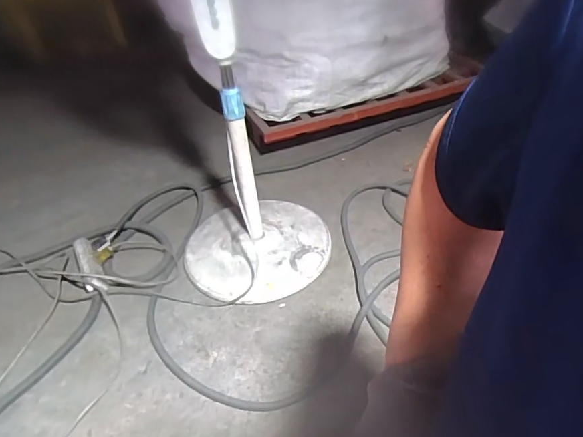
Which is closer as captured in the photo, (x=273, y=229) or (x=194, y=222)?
(x=273, y=229)

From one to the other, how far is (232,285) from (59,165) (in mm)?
858

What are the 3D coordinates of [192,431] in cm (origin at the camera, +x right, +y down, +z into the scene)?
(-17.6, 38.2, 80.2)

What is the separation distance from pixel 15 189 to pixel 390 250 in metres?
1.122

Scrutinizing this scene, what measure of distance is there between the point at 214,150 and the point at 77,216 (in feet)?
1.585

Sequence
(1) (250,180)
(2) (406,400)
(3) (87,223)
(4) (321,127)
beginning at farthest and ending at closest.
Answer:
(4) (321,127) → (3) (87,223) → (1) (250,180) → (2) (406,400)

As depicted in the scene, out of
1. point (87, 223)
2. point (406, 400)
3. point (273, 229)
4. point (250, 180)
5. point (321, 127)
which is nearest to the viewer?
point (406, 400)

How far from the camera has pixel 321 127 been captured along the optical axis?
139.8 centimetres

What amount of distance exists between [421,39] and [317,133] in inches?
16.97

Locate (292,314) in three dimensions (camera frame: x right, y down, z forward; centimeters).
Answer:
(0.4, 21.5, 98.6)

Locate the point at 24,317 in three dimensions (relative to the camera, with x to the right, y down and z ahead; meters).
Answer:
(-0.589, 0.220, 1.023)

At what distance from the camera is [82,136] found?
1.599 meters

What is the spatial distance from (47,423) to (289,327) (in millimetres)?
477

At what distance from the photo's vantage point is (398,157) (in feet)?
4.482

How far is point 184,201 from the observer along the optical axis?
4.289 ft

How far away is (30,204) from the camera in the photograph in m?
1.332

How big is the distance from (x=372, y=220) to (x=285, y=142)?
16.79 inches

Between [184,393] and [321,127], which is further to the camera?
[321,127]

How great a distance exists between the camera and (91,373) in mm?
914

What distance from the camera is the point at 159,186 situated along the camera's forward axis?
54.05 inches

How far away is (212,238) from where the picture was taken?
114.1cm

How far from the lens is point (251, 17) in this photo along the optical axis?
1.213 meters

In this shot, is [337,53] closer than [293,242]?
No
